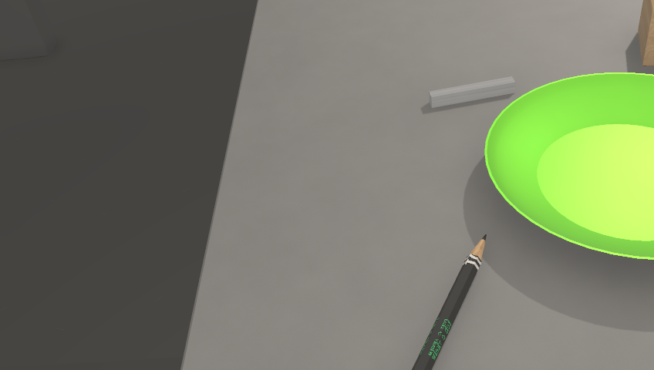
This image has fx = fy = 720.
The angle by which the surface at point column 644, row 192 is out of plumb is 90 degrees.
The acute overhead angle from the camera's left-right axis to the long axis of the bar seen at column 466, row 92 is 8 degrees.
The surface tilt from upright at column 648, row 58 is 0 degrees.
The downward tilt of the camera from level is 41 degrees.
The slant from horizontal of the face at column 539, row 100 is 36 degrees.
